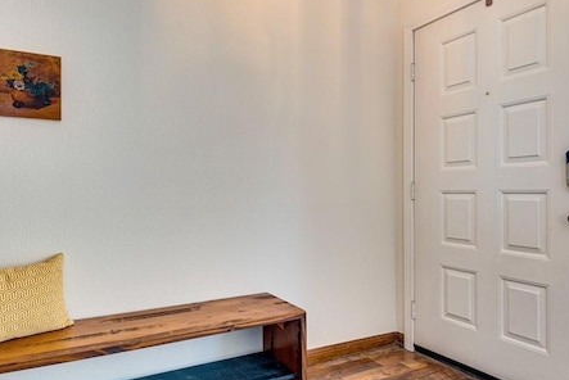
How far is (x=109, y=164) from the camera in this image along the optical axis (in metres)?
1.68

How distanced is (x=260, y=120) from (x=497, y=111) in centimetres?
124

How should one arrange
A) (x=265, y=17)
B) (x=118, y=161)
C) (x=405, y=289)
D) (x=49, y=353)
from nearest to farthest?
(x=49, y=353) → (x=118, y=161) → (x=265, y=17) → (x=405, y=289)

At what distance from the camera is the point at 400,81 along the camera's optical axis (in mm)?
2569

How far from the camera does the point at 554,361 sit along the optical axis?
1.81m

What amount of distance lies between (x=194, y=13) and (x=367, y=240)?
1.70 meters

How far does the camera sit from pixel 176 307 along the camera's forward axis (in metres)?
1.78

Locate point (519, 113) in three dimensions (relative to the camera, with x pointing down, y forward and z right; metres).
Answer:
(-0.37, 1.96, 1.14)

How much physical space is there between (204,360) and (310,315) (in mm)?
689

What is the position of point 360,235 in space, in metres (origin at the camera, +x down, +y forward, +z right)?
(0.30, 2.42, 0.48)

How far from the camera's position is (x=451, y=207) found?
2.27m

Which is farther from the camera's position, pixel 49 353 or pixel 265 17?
pixel 265 17

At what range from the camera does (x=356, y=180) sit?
2.42 metres

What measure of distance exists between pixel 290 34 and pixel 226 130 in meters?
0.71

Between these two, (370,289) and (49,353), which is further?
(370,289)

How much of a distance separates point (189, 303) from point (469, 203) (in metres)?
1.64

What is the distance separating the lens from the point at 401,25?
2559 mm

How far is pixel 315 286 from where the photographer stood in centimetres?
225

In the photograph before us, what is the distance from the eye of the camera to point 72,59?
1624 mm

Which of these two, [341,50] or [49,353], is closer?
[49,353]

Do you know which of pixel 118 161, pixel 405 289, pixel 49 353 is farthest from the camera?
pixel 405 289

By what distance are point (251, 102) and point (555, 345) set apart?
189 centimetres

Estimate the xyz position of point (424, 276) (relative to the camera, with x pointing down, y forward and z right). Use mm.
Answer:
(555, 2411, 874)
